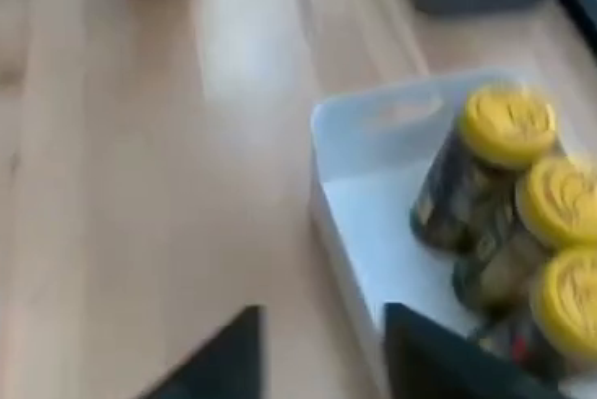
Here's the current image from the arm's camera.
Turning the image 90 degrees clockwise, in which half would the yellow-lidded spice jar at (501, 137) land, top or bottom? bottom
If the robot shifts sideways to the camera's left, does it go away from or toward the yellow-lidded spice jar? away from
